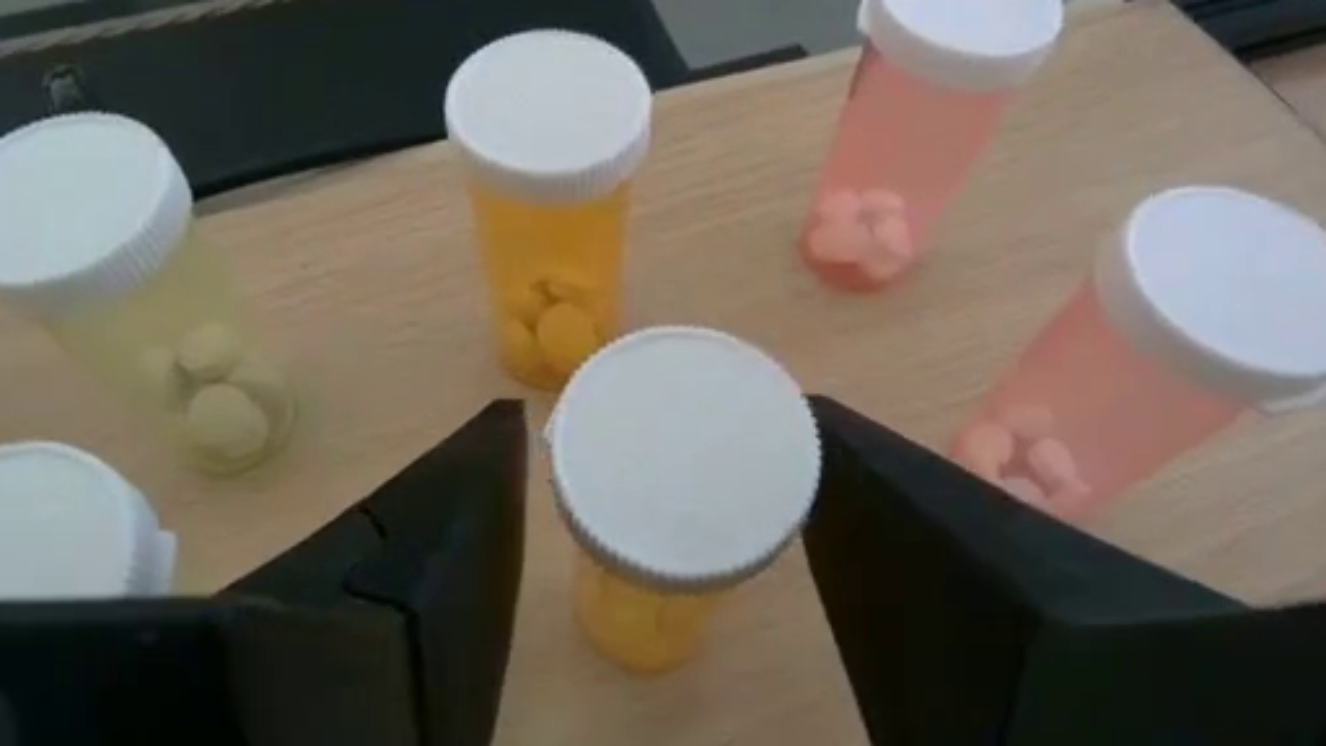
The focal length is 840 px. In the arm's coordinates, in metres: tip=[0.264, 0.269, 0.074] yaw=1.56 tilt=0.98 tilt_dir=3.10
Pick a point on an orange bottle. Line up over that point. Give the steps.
Orange bottle: at (679, 493)
Spot straight below the gripper: (658, 436)
Gap right in the image: about -0.002 m
Gap up in the image: about -0.018 m
Image right, in the arm's axes = (cos(yaw), sin(yaw)) = (cos(1.56), sin(1.56)) = (0.011, 1.000)
Image up, in the arm's axes = (-sin(yaw), cos(yaw)) = (-1.000, 0.011)
Move = gap right * image right + gap up * image up = -0.002 * (0.011, 1.000) + (-0.018) * (-1.000, 0.011) = (0.018, -0.002) m
New position = tip + move = (0.264, 0.269) + (0.018, -0.002) = (0.282, 0.267) m
Distance to move = sqrt(0.018^2 + (-0.002)^2) = 0.018 m
Already lined up (within 0.02 m)? 0.018 < 0.02, so yes
